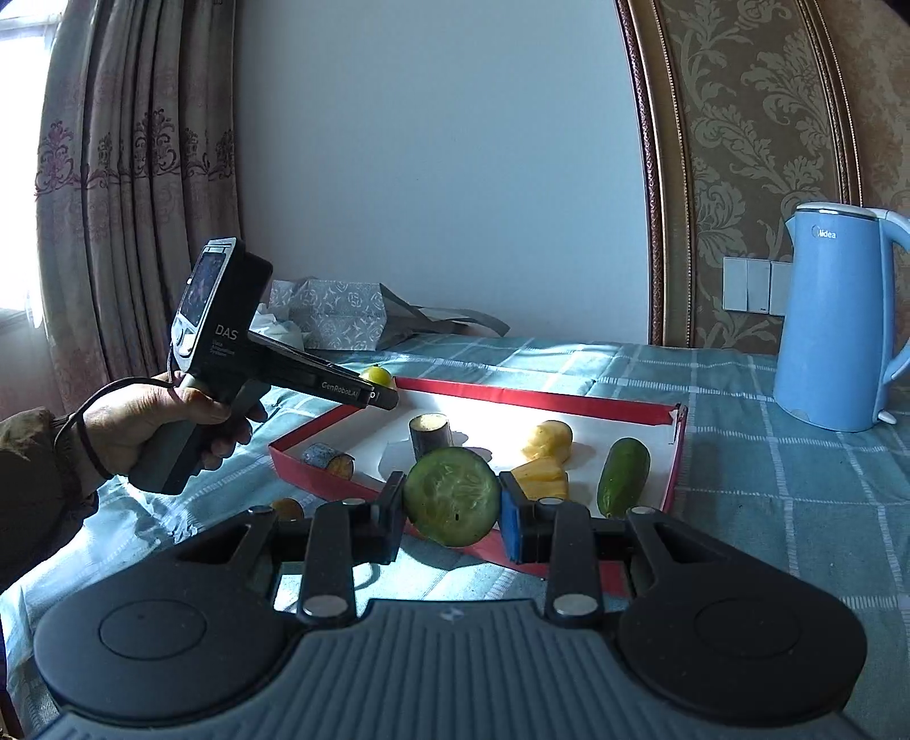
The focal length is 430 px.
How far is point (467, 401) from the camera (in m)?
0.439
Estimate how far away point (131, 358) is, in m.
0.952
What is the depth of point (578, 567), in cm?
6.7
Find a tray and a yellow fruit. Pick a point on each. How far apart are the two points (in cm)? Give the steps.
Tray: pixel (488, 420), depth ≈ 41.7 cm
Yellow fruit: pixel (551, 438), depth ≈ 32.9 cm
Offset in the image plane ≈ 4.3 cm
Depth offset = 41.7 - 32.9 = 8.8 cm
Straight-line distance = √(offset in the image plane² + depth offset²) = √(4.3² + 8.8²) = 9.8 cm
